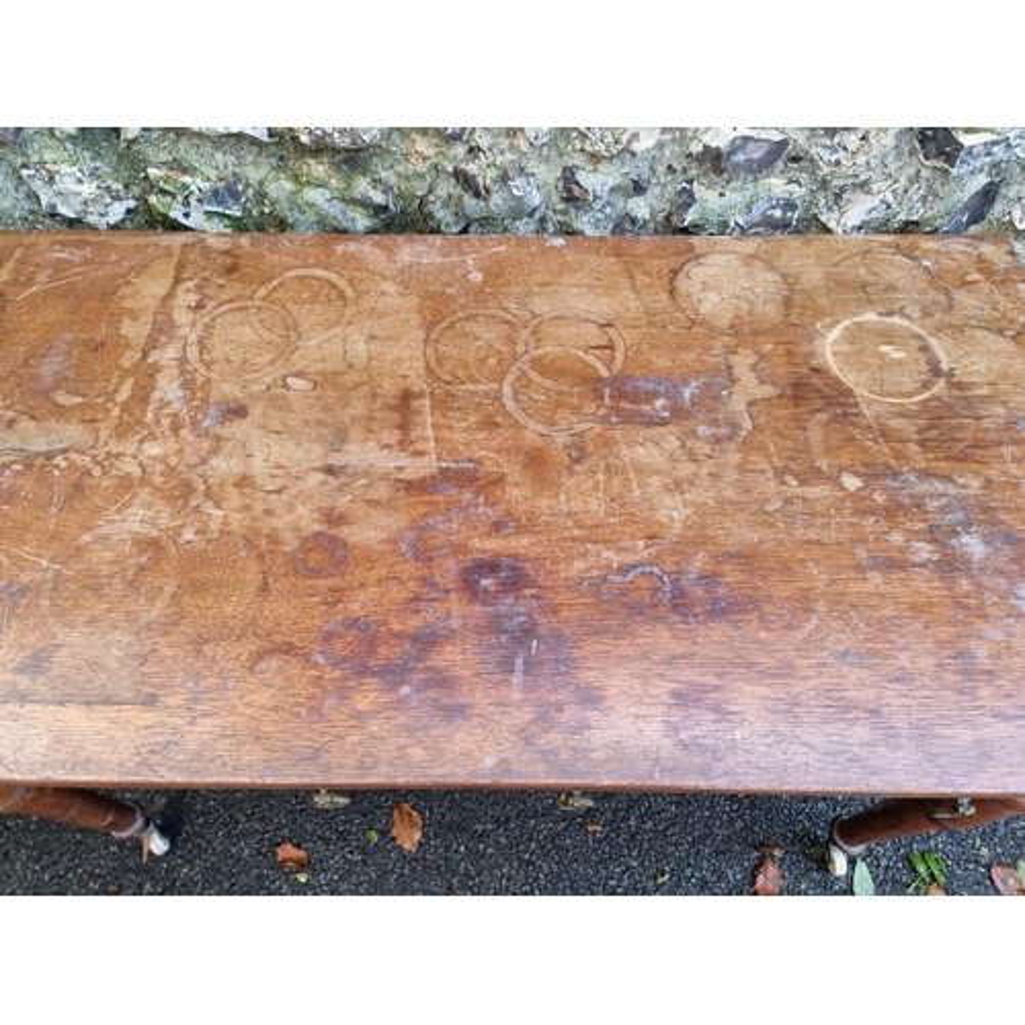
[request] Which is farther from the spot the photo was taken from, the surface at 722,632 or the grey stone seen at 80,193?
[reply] The grey stone seen at 80,193 is more distant.
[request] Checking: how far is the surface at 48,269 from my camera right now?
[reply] 1.30 m from the camera.
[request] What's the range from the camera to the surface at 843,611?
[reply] 1.14 m.
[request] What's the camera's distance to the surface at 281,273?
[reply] That's 1.31 m.
